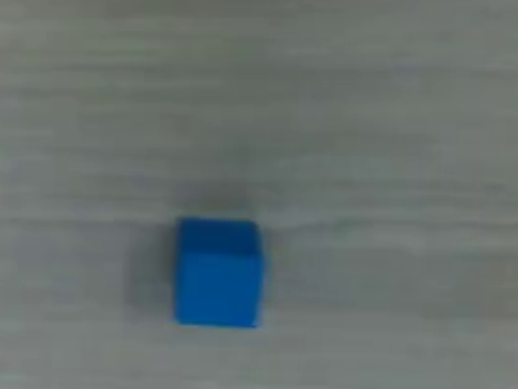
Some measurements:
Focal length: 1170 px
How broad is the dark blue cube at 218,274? 27mm
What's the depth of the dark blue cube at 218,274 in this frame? 358mm
